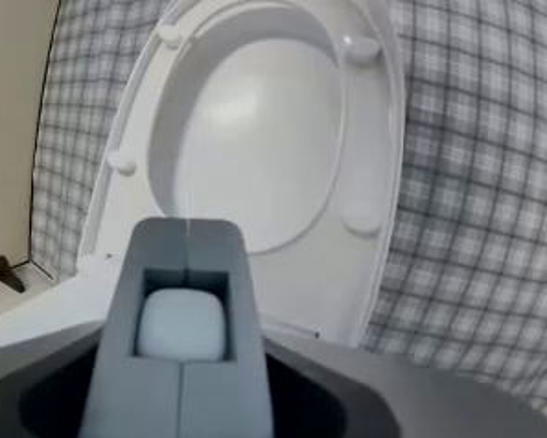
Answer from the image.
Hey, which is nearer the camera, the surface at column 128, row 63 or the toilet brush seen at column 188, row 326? the toilet brush seen at column 188, row 326
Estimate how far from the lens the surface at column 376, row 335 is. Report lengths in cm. approx. 63.0 cm
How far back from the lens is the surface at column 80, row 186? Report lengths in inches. approx. 28.0 in
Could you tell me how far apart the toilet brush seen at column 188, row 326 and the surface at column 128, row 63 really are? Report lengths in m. approx. 0.784 m
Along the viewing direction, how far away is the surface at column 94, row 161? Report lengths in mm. approx. 677 mm
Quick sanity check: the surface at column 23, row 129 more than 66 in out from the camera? no
